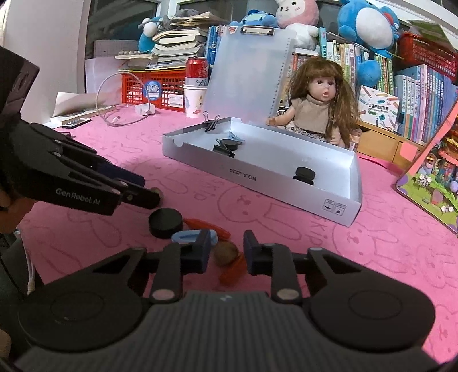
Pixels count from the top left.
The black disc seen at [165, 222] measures 0.033 meters across.
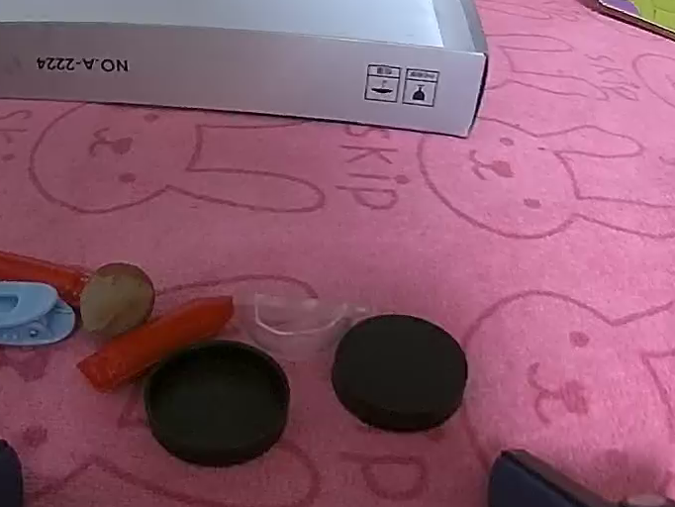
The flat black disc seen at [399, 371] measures 0.033 meters across.
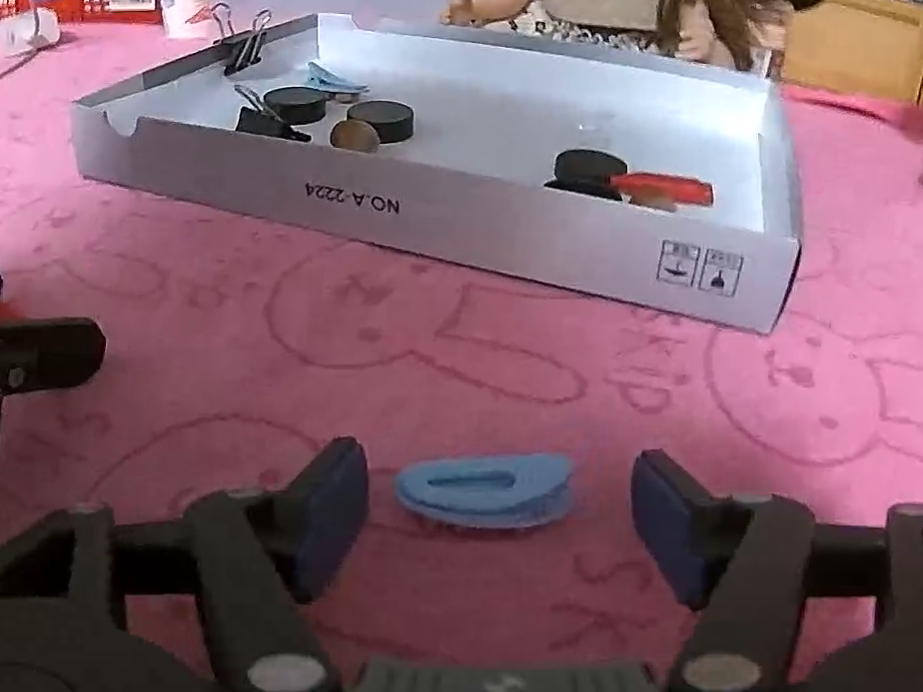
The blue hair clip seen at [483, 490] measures 0.017 meters across.
